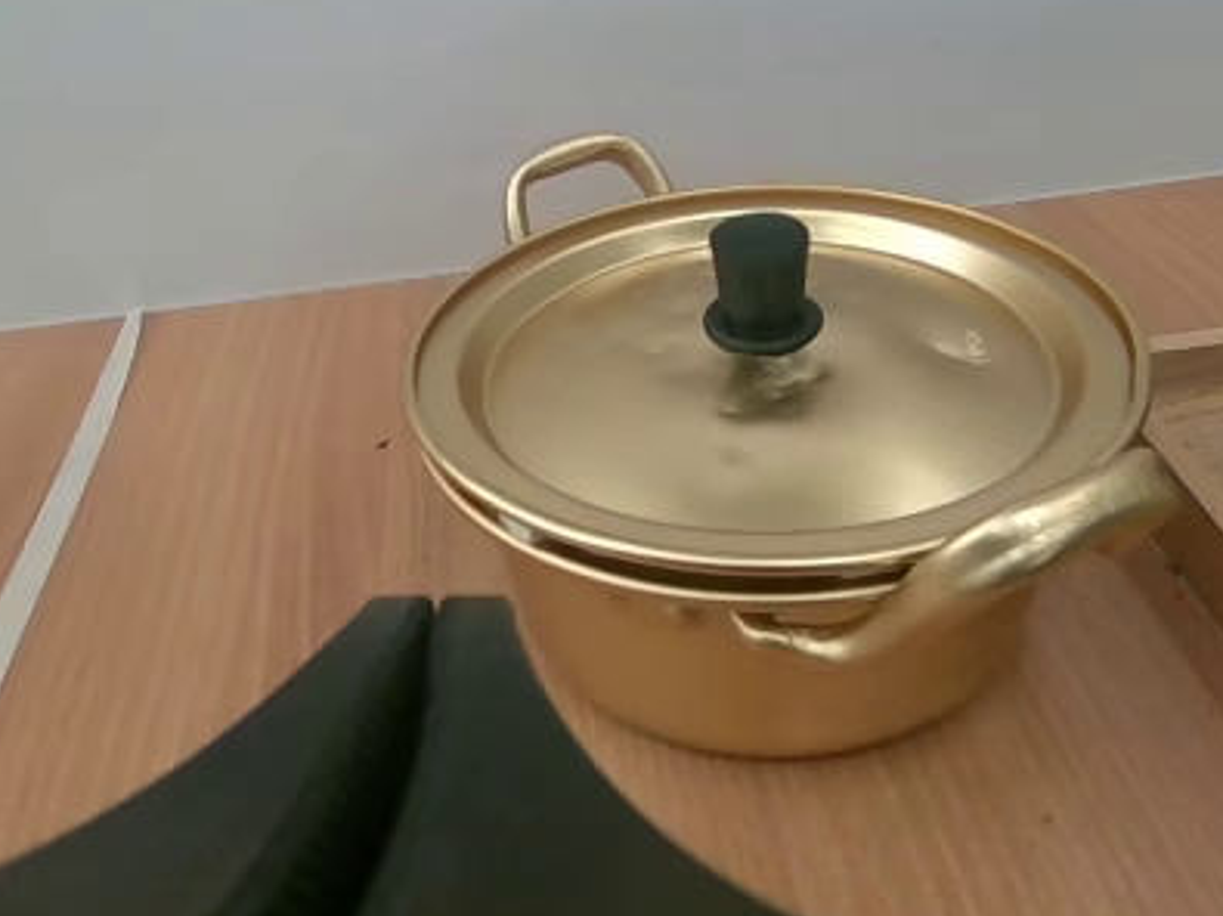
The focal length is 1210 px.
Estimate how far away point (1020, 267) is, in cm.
30.3
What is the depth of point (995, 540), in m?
0.199
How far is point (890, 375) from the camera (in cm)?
26.8
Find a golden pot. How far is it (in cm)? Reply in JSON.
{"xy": [775, 505], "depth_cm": 23.6}
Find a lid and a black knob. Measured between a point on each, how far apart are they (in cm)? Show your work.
Lid: at (639, 385), depth: about 27.6 cm
Black knob: at (763, 314), depth: about 27.4 cm
Offset in the image plane: about 3.2 cm
Depth offset = 27.6 - 27.4 = 0.2 cm
Distance = sqrt(offset in the image plane^2 + depth offset^2) = sqrt(3.2^2 + 0.2^2) = 3.2 cm
